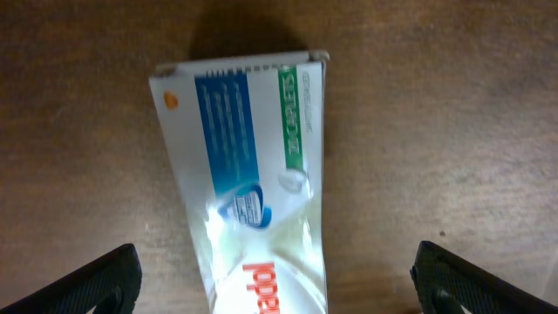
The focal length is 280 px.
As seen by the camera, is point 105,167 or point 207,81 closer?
point 207,81

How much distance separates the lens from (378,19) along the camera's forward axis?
9.9cm

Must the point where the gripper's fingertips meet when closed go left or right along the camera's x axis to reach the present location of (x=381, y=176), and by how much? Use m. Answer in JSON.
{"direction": "right", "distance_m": 0.046}

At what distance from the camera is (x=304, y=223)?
97 mm

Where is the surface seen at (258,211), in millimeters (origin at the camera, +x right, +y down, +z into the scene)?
(-7, 18, 93)

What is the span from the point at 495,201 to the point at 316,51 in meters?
0.109

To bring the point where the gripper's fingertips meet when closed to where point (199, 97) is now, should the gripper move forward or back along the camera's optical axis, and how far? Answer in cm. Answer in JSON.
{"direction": "back", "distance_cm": 1.7}

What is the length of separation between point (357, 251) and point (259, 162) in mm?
85

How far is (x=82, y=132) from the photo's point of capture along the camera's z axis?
114 mm

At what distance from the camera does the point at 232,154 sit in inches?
3.31

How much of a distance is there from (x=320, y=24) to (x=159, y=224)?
11.1 centimetres

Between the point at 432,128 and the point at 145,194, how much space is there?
12.6cm

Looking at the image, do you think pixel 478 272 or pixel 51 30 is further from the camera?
pixel 51 30

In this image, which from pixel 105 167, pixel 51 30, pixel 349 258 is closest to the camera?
pixel 51 30

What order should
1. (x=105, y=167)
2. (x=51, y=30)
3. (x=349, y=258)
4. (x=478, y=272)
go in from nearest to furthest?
(x=478, y=272)
(x=51, y=30)
(x=105, y=167)
(x=349, y=258)

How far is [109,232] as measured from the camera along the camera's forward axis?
0.133m

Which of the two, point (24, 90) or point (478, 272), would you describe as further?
point (24, 90)

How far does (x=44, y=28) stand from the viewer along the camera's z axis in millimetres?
98

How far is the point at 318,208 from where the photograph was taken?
0.098 m

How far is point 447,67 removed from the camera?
106mm

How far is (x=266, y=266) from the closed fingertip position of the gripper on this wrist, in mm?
10

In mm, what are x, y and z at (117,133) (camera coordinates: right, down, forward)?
(-66, -10, 114)

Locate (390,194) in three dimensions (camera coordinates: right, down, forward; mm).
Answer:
(50, 16, 128)

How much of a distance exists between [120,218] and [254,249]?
0.236 feet

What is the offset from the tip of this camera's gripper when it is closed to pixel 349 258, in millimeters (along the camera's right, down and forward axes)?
(36, 17, 48)

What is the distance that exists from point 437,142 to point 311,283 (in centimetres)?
7.8

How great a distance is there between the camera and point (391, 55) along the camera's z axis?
10.4cm
